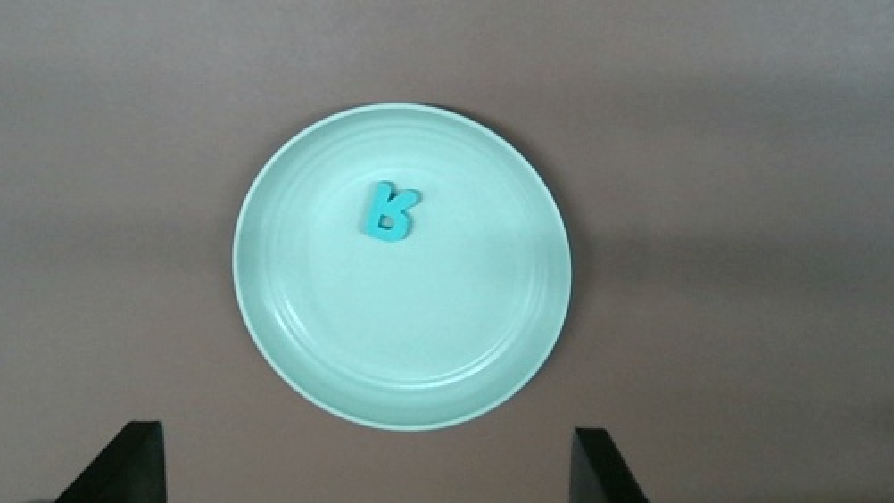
Query: Grasp planning: width of the mint green plate?
Result: Approximately 8 inches
Query: How far does the mint green plate at (413, 334) sit from the teal letter at (389, 223)?
Result: Approximately 3 inches
